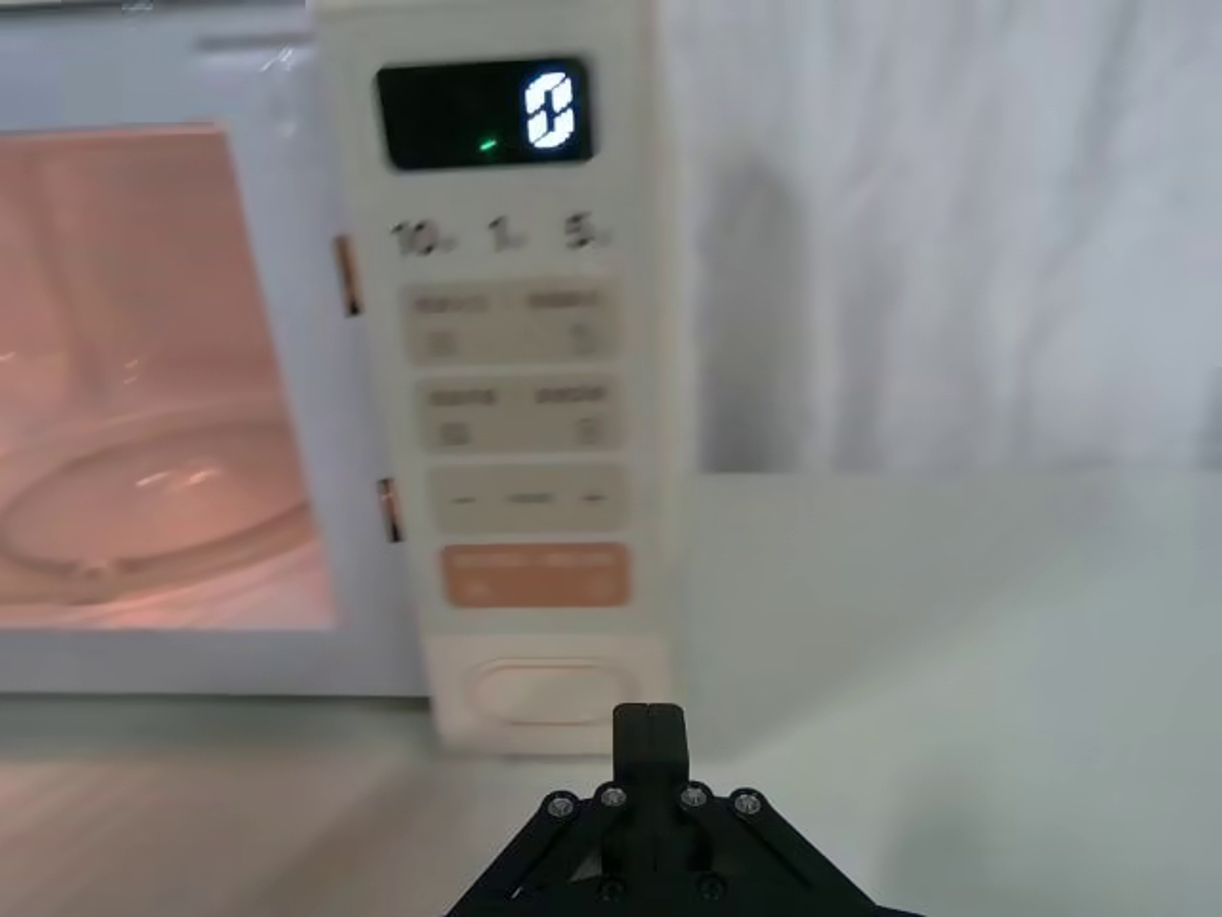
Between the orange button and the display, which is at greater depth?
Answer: The orange button.
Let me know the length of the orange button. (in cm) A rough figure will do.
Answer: 6 centimetres.
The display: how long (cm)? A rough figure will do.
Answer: 5 centimetres.
